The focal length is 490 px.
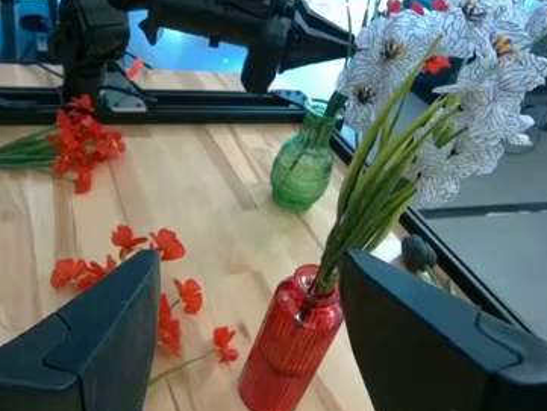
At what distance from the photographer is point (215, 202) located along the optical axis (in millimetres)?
595

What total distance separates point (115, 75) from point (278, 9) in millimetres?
311

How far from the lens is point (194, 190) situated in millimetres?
603

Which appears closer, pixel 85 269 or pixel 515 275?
pixel 85 269

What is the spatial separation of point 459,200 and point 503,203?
25.5 centimetres

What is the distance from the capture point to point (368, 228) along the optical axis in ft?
0.942

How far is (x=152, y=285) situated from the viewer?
0.090 meters

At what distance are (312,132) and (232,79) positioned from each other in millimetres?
352

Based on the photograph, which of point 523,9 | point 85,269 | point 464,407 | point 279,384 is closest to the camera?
point 464,407

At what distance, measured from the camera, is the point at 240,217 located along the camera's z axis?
23.00 inches

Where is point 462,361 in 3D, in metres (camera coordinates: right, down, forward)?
(0.025, 0.021, 0.069)

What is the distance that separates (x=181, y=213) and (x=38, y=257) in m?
0.166

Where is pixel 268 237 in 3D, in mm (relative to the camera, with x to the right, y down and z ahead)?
(-7, 36, 571)

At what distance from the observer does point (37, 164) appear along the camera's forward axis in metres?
0.547

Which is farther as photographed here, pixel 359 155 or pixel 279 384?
pixel 279 384

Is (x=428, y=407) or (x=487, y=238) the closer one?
(x=428, y=407)

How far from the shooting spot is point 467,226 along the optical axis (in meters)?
2.342

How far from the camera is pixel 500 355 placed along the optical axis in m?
0.067

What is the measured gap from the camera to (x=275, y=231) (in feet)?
1.915

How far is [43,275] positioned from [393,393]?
16.57 inches

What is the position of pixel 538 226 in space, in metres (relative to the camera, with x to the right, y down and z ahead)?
(1.255, 0.098, 2.510)

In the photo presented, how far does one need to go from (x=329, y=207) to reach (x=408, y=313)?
1.879ft

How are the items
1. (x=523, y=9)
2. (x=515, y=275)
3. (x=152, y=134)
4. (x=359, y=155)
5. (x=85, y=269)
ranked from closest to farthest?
(x=523, y=9) → (x=359, y=155) → (x=85, y=269) → (x=152, y=134) → (x=515, y=275)
